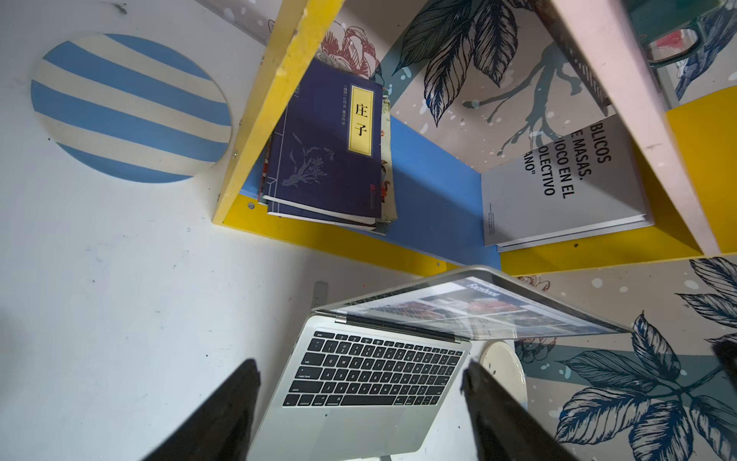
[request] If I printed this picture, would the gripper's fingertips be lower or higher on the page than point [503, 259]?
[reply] lower
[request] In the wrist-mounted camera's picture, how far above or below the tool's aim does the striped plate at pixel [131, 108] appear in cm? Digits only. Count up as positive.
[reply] 6.3
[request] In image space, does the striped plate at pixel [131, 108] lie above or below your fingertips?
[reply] above
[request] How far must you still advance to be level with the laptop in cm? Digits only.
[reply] 18.0
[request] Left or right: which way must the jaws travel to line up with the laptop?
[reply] right
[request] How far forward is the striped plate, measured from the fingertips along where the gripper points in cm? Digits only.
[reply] 31.0
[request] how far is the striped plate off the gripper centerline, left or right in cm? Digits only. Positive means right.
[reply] -30.9
